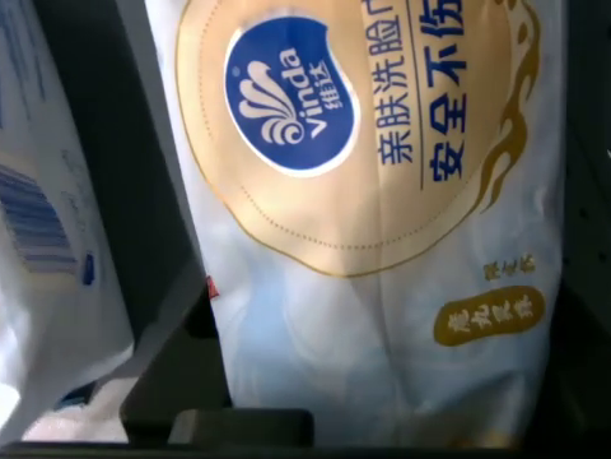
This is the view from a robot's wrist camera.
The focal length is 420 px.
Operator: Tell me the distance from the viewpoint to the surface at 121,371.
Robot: Approximately 0.184 m.
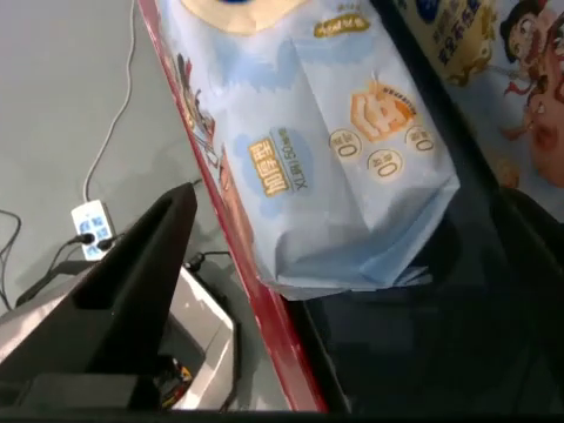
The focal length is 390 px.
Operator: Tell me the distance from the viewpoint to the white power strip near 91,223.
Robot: Approximately 1.207 m.
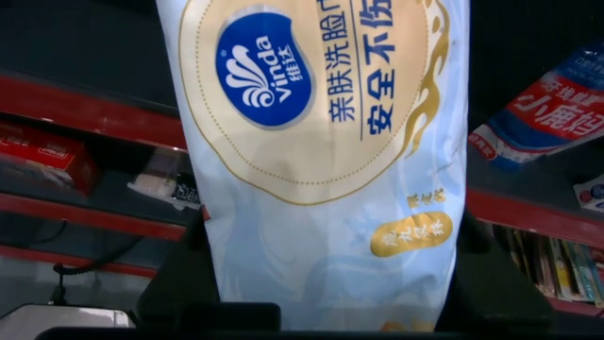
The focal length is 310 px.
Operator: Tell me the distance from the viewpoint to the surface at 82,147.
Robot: Approximately 0.593 m.
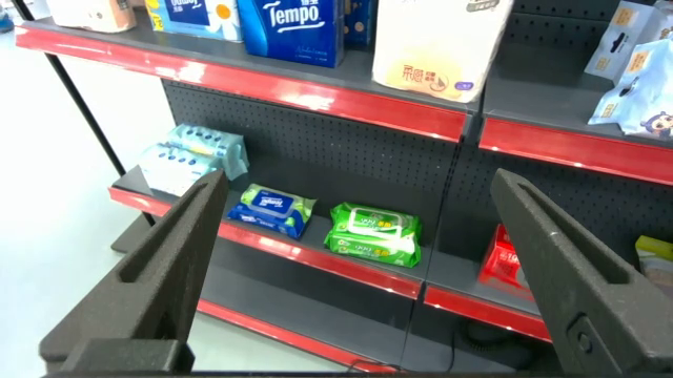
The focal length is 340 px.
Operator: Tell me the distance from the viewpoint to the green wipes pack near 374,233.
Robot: Approximately 0.694 m.
